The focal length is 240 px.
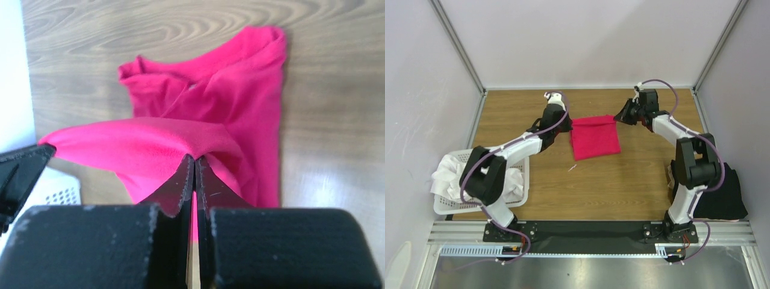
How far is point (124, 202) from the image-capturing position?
42.1cm

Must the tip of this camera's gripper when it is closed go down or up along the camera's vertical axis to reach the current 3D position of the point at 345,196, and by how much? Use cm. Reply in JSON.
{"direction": "down", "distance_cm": 3.6}

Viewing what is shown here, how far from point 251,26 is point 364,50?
0.349 feet

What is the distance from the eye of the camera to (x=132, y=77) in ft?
1.151

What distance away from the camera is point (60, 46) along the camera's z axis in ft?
1.732

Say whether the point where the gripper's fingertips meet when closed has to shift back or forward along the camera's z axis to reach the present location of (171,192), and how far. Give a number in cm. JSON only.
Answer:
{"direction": "back", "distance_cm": 5.6}

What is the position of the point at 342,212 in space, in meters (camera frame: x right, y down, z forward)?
(0.022, 0.011, 0.036)

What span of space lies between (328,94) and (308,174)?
7.6 cm

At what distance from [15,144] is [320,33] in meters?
0.768

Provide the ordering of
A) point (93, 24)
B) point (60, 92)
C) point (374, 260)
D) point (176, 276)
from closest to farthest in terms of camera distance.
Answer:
point (176, 276) → point (374, 260) → point (93, 24) → point (60, 92)

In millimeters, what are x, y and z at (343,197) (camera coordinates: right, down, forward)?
(133, 54, 213)

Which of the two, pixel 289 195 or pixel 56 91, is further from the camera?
pixel 56 91

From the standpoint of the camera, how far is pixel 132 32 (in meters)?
0.375

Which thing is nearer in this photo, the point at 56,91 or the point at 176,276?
the point at 176,276

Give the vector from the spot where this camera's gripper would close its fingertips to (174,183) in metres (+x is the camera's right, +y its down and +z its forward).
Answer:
(-0.008, 0.003, -0.046)

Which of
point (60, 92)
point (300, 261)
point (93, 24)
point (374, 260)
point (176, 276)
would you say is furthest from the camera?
point (60, 92)

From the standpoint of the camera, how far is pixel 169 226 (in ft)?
0.142

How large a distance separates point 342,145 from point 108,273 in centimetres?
23.0

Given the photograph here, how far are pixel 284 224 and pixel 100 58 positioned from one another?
0.469 m

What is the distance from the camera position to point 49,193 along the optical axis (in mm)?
463

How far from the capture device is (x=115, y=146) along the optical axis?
0.214m

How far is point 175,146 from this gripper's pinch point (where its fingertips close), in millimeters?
29

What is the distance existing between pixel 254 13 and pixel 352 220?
263 mm

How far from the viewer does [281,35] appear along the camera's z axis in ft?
0.748

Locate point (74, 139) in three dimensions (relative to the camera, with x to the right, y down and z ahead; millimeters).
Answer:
(-125, 2, 245)

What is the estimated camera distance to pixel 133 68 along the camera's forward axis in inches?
14.16

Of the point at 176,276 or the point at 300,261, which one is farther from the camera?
the point at 176,276
